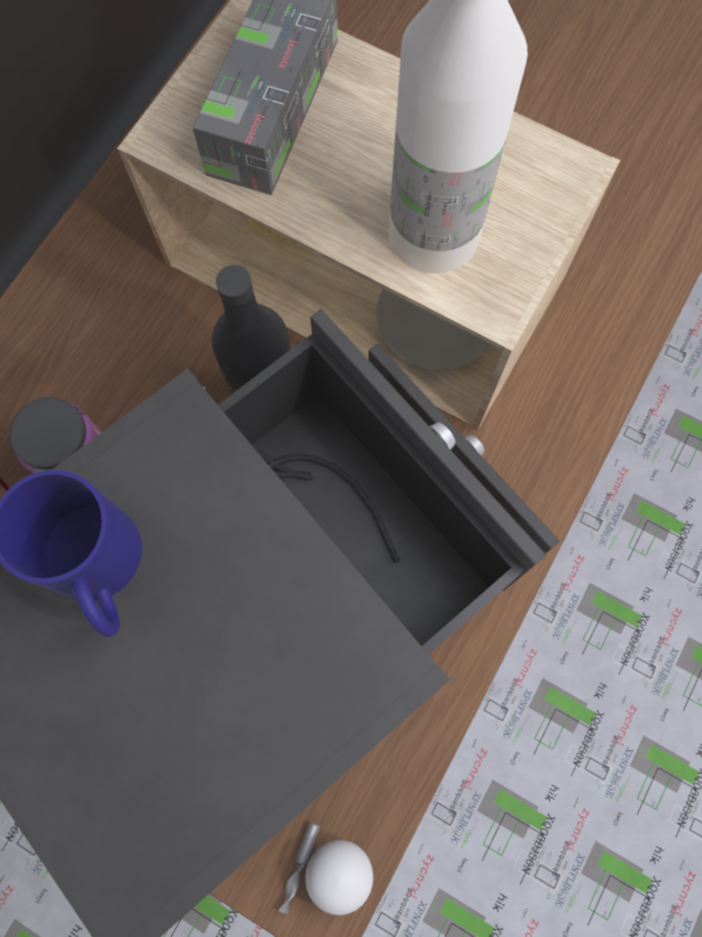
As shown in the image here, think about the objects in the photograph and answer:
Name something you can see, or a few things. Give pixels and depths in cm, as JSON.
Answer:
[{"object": "ball", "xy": [339, 877], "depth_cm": 79.8}, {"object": "mug", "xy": [64, 536], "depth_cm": 61.5}]

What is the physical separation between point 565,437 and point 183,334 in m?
0.480

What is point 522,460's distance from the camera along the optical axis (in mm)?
982

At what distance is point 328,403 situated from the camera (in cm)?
80.3

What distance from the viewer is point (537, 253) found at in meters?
0.799

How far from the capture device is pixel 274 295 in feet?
3.396

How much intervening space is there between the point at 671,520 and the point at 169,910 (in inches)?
57.19

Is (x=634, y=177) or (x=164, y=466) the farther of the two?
(x=634, y=177)

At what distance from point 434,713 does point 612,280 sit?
57.1 centimetres

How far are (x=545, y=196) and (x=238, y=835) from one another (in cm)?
63.1

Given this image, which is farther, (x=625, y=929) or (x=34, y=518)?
(x=625, y=929)

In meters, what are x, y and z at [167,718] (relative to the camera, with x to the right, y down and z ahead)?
(-0.128, 0.174, 0.582)

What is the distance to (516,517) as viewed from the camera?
2.671 ft

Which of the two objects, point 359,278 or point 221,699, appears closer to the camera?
point 221,699

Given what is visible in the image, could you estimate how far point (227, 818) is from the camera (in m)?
0.564

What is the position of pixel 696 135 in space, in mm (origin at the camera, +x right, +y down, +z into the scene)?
(457, -439, 1105)

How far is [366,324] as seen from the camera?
1023 millimetres

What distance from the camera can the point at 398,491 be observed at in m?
0.789
